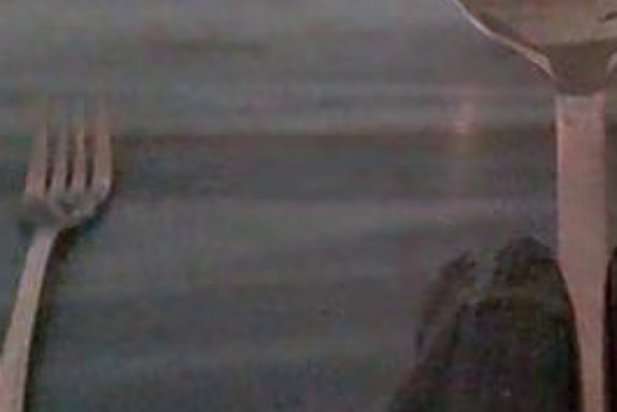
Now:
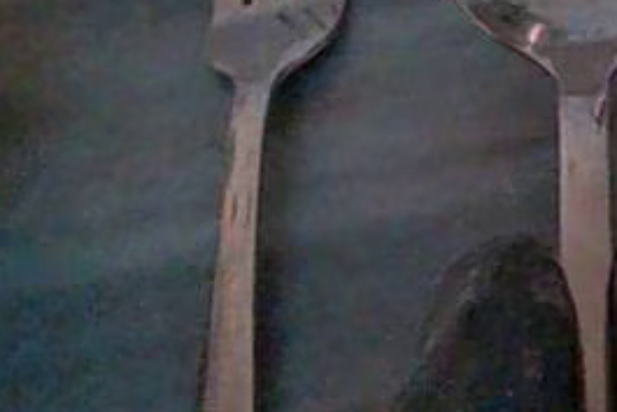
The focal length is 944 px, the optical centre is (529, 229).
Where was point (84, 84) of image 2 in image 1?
out of view
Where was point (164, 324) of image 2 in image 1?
out of view
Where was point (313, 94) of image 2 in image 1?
[78, 238]
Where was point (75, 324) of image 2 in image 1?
out of view
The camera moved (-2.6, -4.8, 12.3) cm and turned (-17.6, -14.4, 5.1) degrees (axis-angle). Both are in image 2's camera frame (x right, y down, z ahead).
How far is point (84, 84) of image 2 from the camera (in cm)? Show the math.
Match in image 1: out of view, so can't triangulate
Estimated depth ≈ 13.8 cm
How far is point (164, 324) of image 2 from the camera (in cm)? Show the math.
Match in image 1: out of view, so can't triangulate
Estimated depth ≈ 11.1 cm
